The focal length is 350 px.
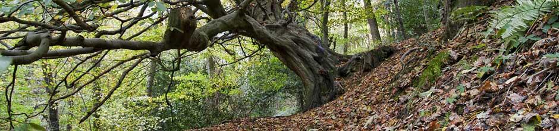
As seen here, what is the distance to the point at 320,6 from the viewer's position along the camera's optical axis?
10617mm

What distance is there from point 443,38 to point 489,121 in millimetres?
2844

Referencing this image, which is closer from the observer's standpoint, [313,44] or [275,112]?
[313,44]

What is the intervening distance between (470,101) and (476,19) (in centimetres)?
191

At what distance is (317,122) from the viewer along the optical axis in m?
4.85

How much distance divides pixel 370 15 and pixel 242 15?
5.11 metres

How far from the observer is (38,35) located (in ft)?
7.55

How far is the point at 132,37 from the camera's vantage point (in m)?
4.24

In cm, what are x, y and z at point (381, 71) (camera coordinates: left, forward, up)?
(-172, 586, -11)

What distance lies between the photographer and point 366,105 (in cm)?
452

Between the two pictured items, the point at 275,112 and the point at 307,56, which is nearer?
the point at 307,56

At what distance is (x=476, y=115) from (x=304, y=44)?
16.7 ft

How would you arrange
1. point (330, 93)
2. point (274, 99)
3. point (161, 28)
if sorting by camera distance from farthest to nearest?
point (274, 99) > point (161, 28) > point (330, 93)

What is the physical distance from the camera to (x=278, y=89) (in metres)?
11.1

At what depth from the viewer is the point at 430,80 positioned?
3.47 m

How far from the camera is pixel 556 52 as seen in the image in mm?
2271

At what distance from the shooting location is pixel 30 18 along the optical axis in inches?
188

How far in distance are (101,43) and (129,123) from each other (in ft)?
25.4

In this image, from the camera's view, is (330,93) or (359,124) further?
(330,93)

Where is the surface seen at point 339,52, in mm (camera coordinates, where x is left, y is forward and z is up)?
(-3887, 22438, 862)

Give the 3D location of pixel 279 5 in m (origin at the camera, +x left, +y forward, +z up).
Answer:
(0.01, 7.74, 1.34)

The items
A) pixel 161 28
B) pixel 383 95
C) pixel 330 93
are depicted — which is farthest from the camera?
pixel 161 28

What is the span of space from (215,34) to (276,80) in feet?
20.1
